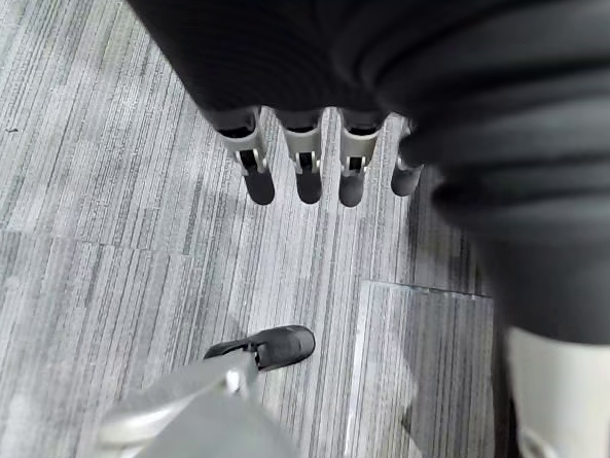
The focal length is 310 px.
Would you say the grey carpet at (107, 184) or the point at (521, 316) is farther from the camera?

grey carpet at (107, 184)

What's the depth to the point at (75, 281) (centimeters)? Just the number.

53.8

Please report the distance between the lens and the point at (149, 291). Measure in centimeters. Just the number.

54.6

What's the distance from my viewpoint to the point at (499, 161) (centimeters)? Just the number.

5.5

Out of the point at (150, 329) and the point at (179, 72), which is closer in?

point at (179, 72)

In three-dimensional space, how far apart are the point at (179, 72) and the grey carpet at (107, 184) (centimeters)? Just the number.

57.7

How far off is the point at (402, 243) from whoever took this picture (centimeters)? Just the number.

59.5

